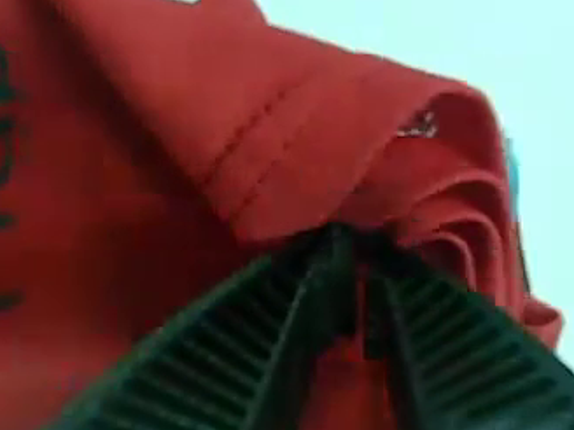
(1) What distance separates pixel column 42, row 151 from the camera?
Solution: Approx. 164 mm.
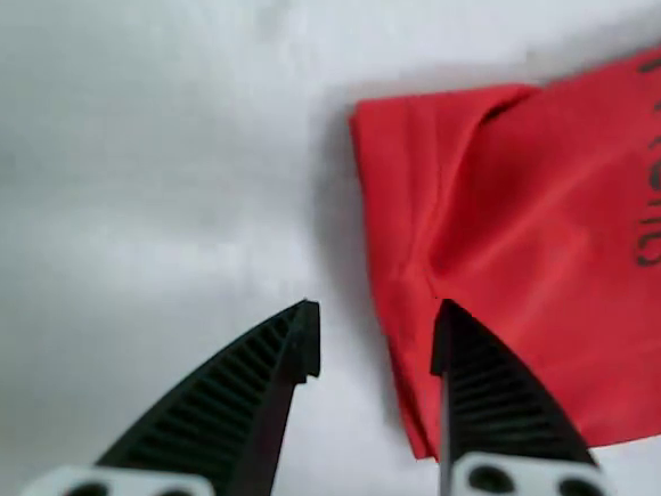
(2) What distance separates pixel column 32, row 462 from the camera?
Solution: Approx. 194 mm.
